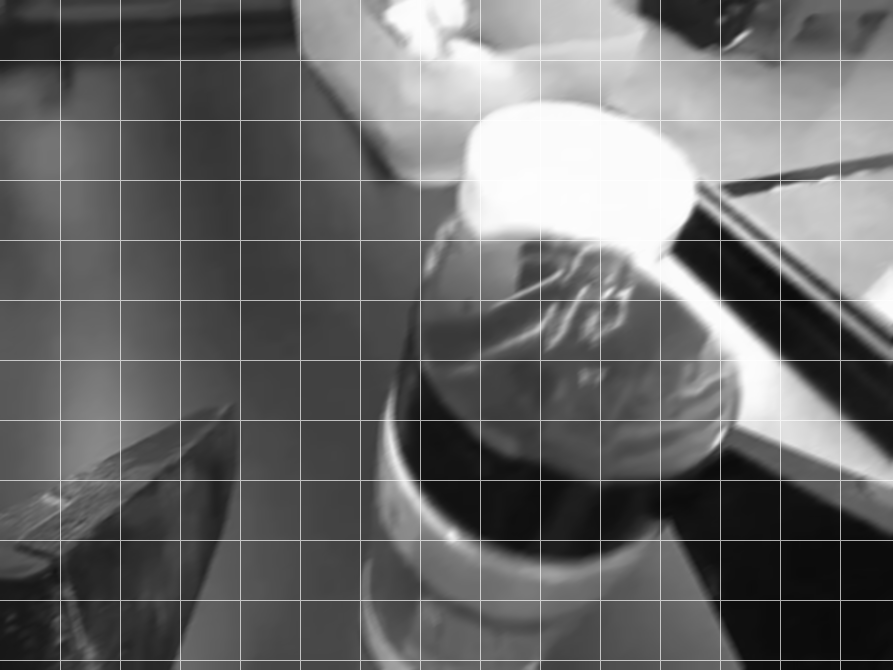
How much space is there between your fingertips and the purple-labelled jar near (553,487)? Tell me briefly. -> 0.040 m.
